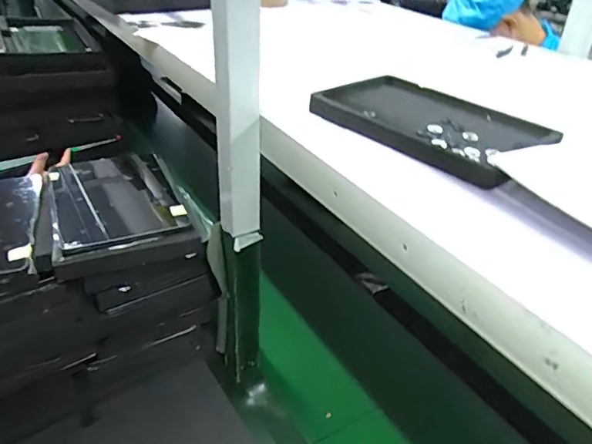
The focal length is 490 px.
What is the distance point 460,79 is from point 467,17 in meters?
0.455

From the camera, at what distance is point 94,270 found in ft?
2.123

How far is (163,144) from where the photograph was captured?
1659 mm

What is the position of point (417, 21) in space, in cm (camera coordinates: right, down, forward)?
(29.8, -49.1, 121.4)

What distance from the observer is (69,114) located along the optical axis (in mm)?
1551

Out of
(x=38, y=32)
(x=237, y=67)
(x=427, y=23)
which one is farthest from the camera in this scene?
(x=38, y=32)

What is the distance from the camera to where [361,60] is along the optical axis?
1.153m

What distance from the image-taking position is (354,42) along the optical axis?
1.188 metres

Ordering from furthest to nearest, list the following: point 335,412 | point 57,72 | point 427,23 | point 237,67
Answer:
point 57,72
point 427,23
point 335,412
point 237,67

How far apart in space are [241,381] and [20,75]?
1166mm

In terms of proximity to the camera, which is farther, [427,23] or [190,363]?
[427,23]

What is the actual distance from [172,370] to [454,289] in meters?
0.555

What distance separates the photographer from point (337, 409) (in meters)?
0.793

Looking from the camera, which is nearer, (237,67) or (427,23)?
(237,67)

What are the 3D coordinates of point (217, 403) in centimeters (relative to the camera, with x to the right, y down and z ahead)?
(-12.4, 28.7, 78.3)

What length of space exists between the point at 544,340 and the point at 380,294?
779mm

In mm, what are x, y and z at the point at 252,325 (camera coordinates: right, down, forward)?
(-69, 164, 782)

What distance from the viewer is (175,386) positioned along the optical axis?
2.566ft

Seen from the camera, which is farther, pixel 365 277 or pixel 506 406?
pixel 365 277

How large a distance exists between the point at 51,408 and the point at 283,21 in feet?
3.042

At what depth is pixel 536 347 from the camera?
1.073 ft

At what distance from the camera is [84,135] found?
1607 mm

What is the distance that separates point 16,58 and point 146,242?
1099 millimetres
